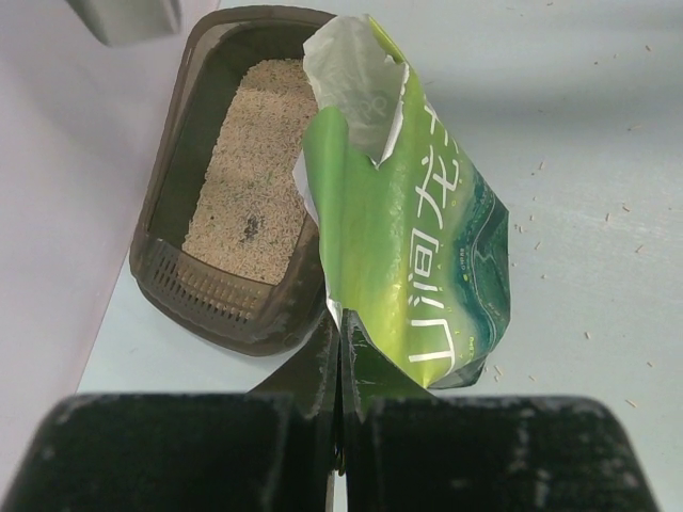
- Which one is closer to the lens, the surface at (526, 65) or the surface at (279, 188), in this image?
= surface at (526, 65)
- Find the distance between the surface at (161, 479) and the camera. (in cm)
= 3.1
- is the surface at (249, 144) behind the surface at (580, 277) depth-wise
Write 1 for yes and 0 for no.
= 1
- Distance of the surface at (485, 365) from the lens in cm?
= 38.4
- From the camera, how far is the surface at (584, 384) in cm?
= 35.1
